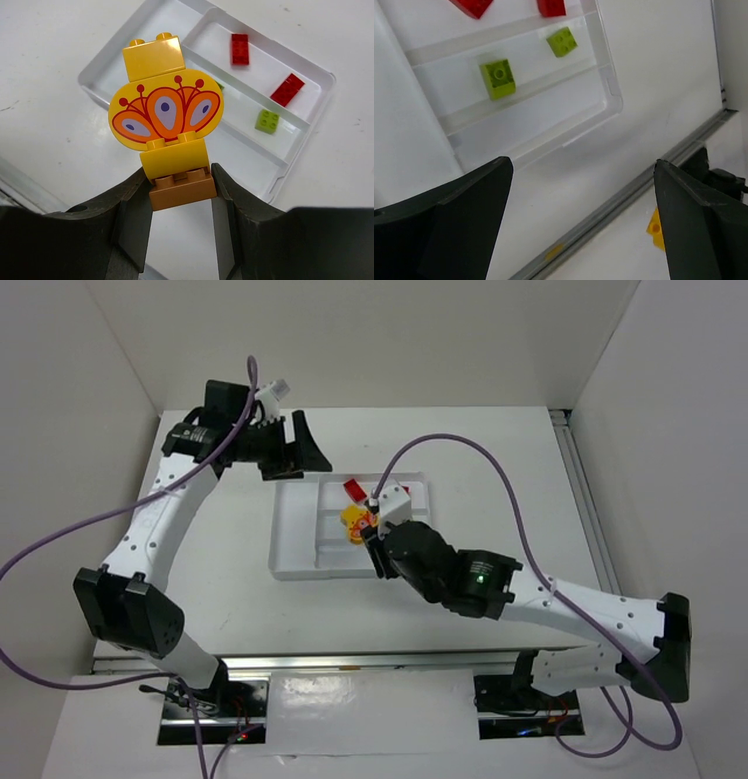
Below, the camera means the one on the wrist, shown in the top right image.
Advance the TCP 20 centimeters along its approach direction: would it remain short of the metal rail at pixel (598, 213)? No.
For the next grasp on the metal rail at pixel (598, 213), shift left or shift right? Right.
